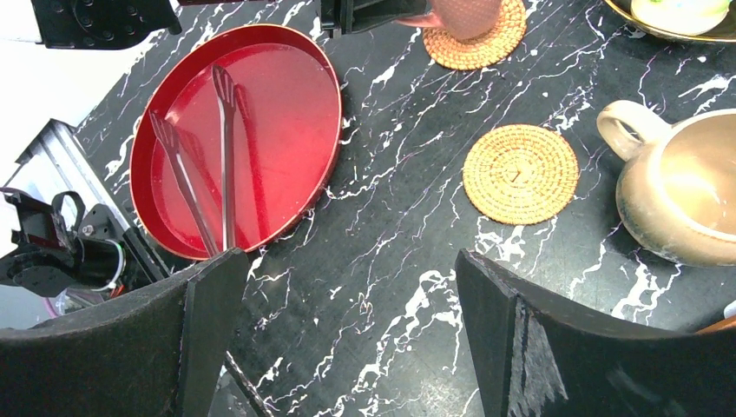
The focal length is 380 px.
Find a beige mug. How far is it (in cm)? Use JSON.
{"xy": [675, 187], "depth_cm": 29.8}
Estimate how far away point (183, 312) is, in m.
0.099
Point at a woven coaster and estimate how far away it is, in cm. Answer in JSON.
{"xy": [520, 169], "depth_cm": 34.5}
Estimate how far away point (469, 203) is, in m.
0.358
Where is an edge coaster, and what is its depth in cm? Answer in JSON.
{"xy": [471, 54], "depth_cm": 39.2}
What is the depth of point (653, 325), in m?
0.289
